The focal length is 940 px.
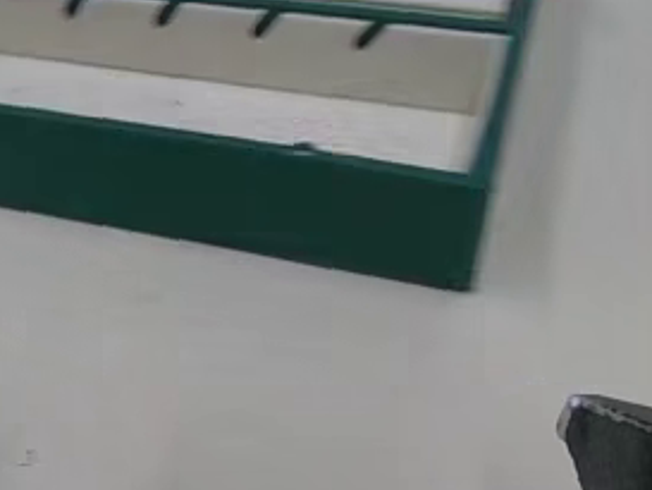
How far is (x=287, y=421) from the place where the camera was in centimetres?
14.0

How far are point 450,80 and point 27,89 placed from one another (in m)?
0.093

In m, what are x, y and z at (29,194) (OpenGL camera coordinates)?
(-0.058, 0.010, -0.179)

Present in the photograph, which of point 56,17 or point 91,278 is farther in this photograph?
point 56,17

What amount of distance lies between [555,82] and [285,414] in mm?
111

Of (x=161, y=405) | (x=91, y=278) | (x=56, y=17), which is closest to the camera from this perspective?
(x=161, y=405)

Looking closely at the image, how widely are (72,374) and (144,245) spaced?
34mm

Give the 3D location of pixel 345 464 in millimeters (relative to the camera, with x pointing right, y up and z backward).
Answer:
(3, -32, -134)

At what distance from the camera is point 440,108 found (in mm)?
206

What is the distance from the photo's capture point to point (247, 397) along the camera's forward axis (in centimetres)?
14.4

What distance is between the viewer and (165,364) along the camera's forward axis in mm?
149

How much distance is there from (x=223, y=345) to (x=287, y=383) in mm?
13

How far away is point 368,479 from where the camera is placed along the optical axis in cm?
13.2

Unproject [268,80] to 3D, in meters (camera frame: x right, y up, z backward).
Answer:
(-0.013, 0.036, -0.212)

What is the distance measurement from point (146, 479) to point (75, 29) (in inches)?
4.92

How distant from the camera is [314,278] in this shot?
0.545ft

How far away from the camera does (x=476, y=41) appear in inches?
7.74

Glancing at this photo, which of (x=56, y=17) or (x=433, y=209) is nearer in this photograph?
(x=433, y=209)

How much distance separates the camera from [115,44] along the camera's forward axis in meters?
0.217

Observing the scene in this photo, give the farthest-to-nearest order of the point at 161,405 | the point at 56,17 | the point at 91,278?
the point at 56,17 > the point at 91,278 > the point at 161,405

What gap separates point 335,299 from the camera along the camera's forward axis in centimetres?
16.2

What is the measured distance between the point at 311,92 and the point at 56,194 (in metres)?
0.063
